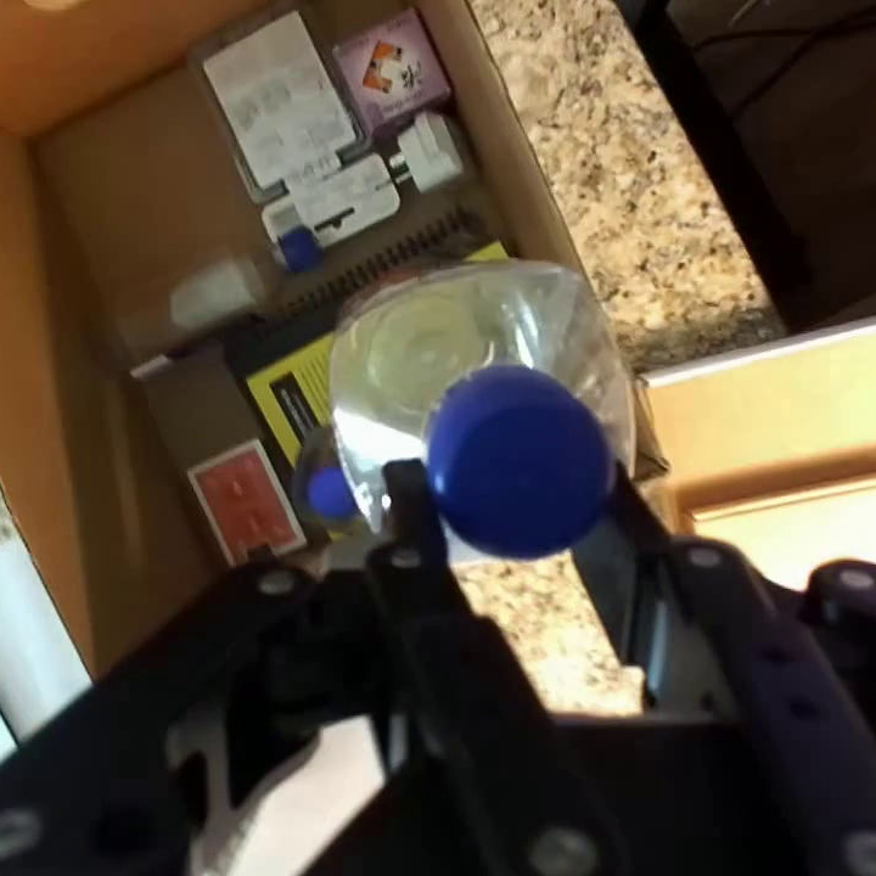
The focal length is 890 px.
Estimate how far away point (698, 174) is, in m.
0.642
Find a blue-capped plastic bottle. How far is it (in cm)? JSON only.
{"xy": [540, 391], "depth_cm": 15.2}
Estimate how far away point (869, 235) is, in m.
1.405
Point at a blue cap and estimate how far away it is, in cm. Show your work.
Position in the image: (518, 458)
Opposite edges: (479, 371), (555, 552)
Size in the image = √((555 - 479)² + (552 - 371)²) = 196 px
Actual size ≈ 3.4 cm
Distance from the camera = focal length × actual size / size in the image = 890 × 3.4 / 196 = 15.4 cm
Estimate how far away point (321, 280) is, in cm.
67.8
